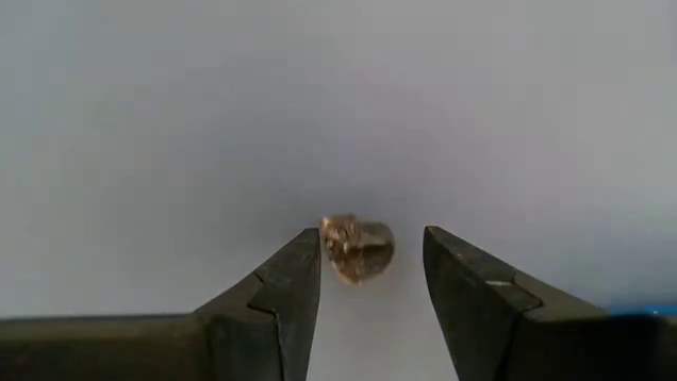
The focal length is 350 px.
Taking depth into account, point x=521, y=215 and point x=526, y=168 are 1.7 centimetres apart.
Of point x=302, y=21 and point x=521, y=215, the shallower in depth is point x=302, y=21.
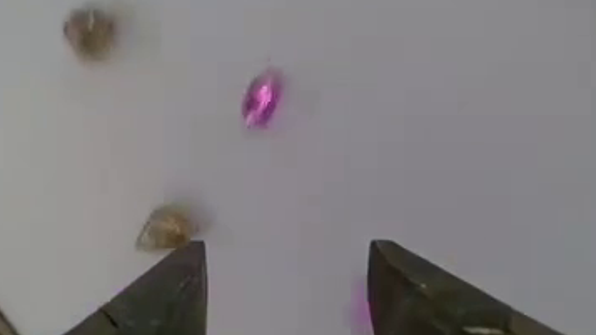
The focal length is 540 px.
Taking depth into account, point x=484, y=85 and point x=241, y=34 are 9.9 centimetres apart.
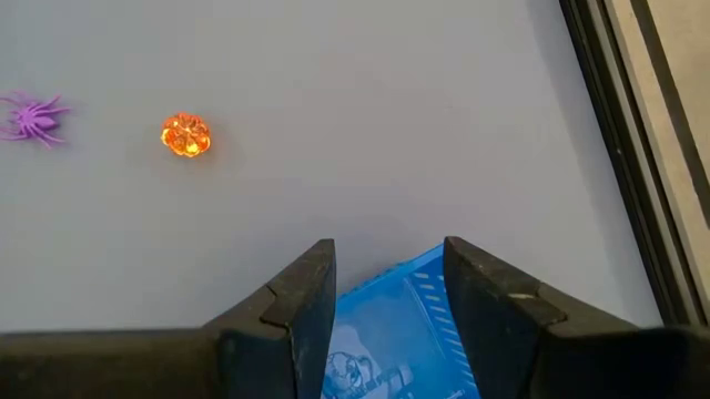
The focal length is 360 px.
Taking depth into account, point x=610, y=205 and point x=200, y=297 are 26.9 centimetres apart.
